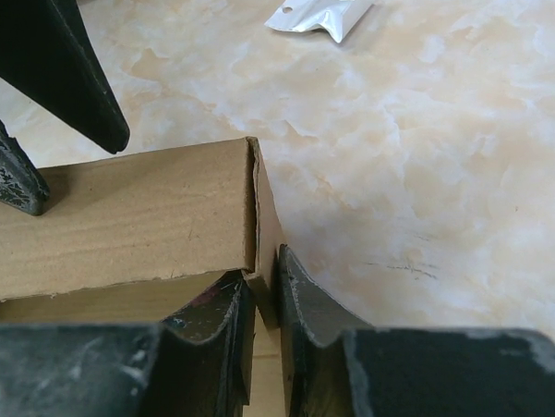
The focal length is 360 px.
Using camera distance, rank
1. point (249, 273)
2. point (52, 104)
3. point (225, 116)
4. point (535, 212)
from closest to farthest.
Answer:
point (249, 273)
point (52, 104)
point (535, 212)
point (225, 116)

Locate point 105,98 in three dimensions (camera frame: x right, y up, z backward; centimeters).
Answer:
(-6.9, 4.4, -14.4)

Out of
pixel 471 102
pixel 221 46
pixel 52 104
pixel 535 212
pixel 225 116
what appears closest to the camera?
pixel 52 104

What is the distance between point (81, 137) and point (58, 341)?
0.915 feet

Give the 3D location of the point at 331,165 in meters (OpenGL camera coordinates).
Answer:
(0.032, 0.025, -0.215)

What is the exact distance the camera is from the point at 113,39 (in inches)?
12.46

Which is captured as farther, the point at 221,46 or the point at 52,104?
the point at 221,46

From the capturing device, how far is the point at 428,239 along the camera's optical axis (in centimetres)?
18.4

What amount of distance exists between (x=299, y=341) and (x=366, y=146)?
17.1 centimetres

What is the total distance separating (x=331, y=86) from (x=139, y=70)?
0.158 metres

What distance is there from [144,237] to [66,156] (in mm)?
200

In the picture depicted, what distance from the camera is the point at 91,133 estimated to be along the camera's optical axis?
154 mm

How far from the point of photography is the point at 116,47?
310 millimetres

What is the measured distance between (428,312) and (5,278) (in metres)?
0.169

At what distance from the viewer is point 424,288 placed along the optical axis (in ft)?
0.573

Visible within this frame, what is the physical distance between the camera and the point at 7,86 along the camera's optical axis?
0.320m

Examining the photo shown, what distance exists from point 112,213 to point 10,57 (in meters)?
0.086

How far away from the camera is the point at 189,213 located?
0.110 m

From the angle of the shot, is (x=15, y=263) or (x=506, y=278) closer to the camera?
(x=15, y=263)

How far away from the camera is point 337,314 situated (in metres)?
0.084

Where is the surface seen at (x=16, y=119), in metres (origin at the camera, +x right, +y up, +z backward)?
(-0.217, 0.074, -0.297)

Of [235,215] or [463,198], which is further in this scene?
[463,198]

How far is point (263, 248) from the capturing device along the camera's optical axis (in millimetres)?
111
